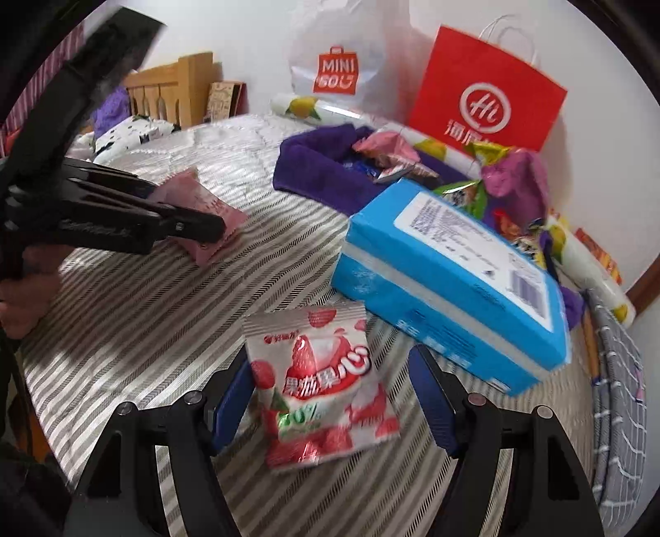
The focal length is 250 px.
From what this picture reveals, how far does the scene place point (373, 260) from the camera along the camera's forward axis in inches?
5.48

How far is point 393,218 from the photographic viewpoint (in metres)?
0.134

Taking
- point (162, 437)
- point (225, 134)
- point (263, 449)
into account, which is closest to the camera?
point (162, 437)

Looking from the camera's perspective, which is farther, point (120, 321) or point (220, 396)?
point (120, 321)

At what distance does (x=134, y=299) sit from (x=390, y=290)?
0.538 feet

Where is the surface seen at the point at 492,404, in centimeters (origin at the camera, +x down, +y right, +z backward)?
(4.3, 5.4, -6.7)

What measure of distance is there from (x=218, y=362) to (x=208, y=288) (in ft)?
0.171

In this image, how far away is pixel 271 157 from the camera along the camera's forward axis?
0.988ft

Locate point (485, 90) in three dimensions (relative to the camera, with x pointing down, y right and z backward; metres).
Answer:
(-0.295, 0.235, -0.264)

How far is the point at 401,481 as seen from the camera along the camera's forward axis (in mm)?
104

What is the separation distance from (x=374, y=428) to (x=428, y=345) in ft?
0.220

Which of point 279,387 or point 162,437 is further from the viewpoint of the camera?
point 279,387

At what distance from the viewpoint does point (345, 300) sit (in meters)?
0.169

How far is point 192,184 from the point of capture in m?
0.151

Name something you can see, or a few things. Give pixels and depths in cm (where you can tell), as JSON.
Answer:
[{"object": "grey patterned cloth", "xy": [619, 392]}, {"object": "blue tissue pack", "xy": [446, 281], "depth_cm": 12.2}, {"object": "red-and-white strawberry snack packet", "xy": [322, 384], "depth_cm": 10.7}]

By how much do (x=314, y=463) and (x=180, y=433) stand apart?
68 millimetres

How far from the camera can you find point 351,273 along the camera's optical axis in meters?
0.154

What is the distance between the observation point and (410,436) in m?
0.122
